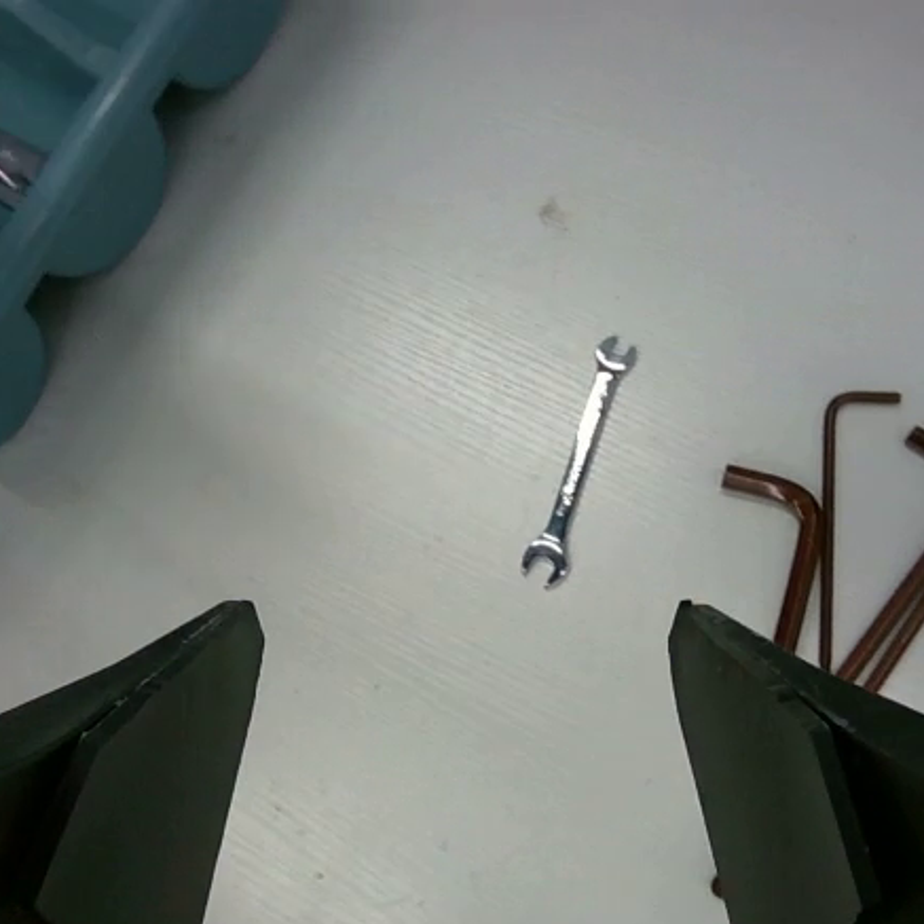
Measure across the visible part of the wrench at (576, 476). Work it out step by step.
Physical size: about 10.5 cm
Endpoints: (546, 561), (621, 352)
Size in pixels = sqrt((621 - 546)^2 + (561 - 352)^2) = 222 px
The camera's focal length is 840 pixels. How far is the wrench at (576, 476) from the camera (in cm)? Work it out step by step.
Distance = focal length * physical size / size in pixels = 840 * 10.5 / 222 = 39.7 cm
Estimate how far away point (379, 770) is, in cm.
37.8
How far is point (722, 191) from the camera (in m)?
0.398
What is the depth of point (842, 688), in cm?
9.8
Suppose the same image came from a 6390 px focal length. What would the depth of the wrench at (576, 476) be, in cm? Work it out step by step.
Distance = focal length * physical size / size in pixels = 6390 * 10.5 / 222 = 302.2 cm
